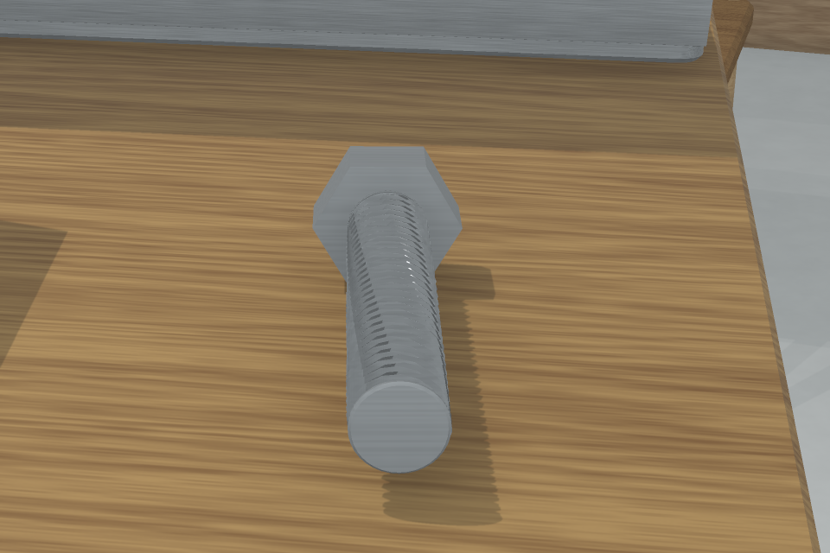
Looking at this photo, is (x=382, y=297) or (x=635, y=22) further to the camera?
(x=635, y=22)

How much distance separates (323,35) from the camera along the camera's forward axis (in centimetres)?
61.2

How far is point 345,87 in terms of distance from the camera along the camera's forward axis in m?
0.571

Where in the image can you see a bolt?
[392,300]

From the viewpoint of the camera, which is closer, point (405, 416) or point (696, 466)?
point (405, 416)

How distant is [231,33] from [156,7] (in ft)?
0.092

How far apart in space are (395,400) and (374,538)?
2.5 cm

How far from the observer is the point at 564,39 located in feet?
1.982

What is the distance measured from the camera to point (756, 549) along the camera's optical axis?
1.001ft

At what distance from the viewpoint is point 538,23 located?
600 mm

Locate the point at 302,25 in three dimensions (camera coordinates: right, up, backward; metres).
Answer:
(-0.041, 0.090, -0.609)

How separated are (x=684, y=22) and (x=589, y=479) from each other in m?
0.302

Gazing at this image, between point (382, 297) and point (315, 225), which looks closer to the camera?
point (382, 297)

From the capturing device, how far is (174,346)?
380mm

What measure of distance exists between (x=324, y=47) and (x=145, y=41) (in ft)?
0.216

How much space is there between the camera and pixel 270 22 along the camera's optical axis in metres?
0.609

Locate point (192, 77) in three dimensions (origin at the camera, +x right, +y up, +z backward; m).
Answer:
(-0.076, 0.068, -0.579)

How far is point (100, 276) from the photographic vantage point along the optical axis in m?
0.417
